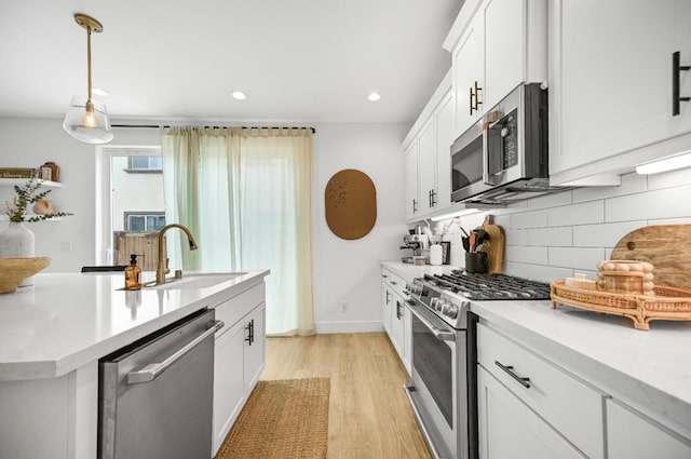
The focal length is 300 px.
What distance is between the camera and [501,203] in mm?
1959

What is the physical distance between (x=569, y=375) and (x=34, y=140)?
17.8 feet

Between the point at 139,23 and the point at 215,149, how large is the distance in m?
1.64

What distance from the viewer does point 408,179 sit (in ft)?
11.9

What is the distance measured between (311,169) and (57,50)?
236 centimetres

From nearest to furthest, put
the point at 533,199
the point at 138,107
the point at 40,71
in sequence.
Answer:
the point at 533,199 < the point at 40,71 < the point at 138,107

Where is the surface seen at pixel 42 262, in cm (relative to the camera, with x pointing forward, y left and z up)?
(131, 130, -14)

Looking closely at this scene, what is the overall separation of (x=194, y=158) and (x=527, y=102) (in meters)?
3.48

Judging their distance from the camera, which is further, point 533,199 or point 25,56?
point 25,56

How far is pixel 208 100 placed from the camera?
10.7 ft

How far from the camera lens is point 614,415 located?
0.60 meters

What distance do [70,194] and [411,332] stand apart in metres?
4.30

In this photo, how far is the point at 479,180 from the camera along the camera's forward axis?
163cm

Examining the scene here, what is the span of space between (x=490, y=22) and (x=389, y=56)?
117cm

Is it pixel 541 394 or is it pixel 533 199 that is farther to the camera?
pixel 533 199

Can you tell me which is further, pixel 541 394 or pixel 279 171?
pixel 279 171

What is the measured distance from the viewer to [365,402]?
7.04ft

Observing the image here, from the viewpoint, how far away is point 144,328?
847mm

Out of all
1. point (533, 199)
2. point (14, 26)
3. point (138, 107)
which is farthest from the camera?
point (138, 107)

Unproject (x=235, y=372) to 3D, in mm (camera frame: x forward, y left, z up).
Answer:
(1746, 628, -816)

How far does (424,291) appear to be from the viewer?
1.70 metres

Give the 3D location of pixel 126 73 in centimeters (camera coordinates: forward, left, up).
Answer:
(274, 196, 140)

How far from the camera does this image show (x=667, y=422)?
1.66 feet
